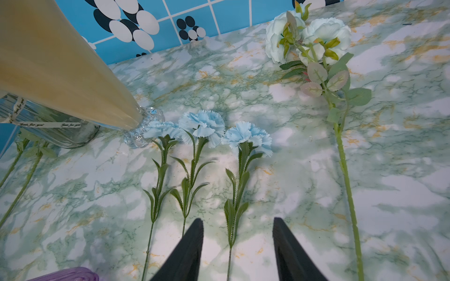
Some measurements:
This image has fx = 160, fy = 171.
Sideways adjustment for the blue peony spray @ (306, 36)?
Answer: Roughly 11.7 cm right for the blue peony spray @ (306, 36).
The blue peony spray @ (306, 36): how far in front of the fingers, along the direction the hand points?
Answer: About 23.9 cm.
